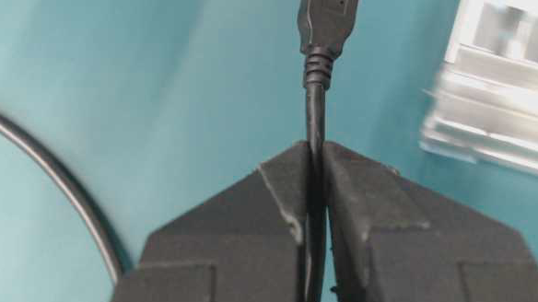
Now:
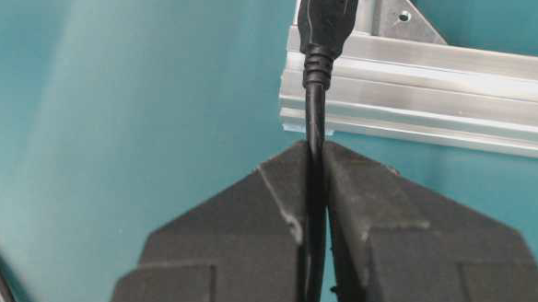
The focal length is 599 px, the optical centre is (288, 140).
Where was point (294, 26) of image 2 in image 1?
[460, 46]
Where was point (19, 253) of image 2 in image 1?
[140, 243]
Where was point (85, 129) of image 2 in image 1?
[216, 122]
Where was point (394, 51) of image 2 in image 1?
out of view
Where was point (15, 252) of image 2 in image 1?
[136, 241]
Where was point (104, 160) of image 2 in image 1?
[233, 158]
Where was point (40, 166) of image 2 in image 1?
[168, 154]
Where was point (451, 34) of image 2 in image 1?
out of view
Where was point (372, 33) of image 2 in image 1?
out of view
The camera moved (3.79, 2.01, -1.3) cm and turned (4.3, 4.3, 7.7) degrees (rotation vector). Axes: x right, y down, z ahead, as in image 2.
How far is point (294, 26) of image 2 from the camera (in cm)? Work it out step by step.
Same point in image 1: (460, 46)
Lens distortion: small
Corrected for the turn = (460, 46) rotated by (-4.3, -4.3, -7.7) degrees = (400, 74)
Shift in x = 400 - 294 = 106 px
Pixels from centre = 400 - 288 = 112 px
Depth = (focal length * move right - pixels from centre * move ahead) / shift = (599 * 3.79 - 112 * (-1.3)) / 106 = (2270.21 - (-145.6)) / 106 = 2415.81 / 106 = 22.8 cm
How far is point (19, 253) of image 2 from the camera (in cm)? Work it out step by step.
Same point in image 1: (140, 243)
Lens distortion: small
Corrected for the turn = (140, 243) rotated by (-4.3, -4.3, -7.7) degrees = (107, 315)
Shift in x = 107 - 19 = 88 px
Pixels from centre = 107 - 288 = -181 px
Depth = (focal length * move right - pixels from centre * move ahead) / shift = (599 * 3.79 - (-181) * (-1.3)) / 88 = (2270.21 - 235.3) / 88 = 2034.91 / 88 = 23.1 cm
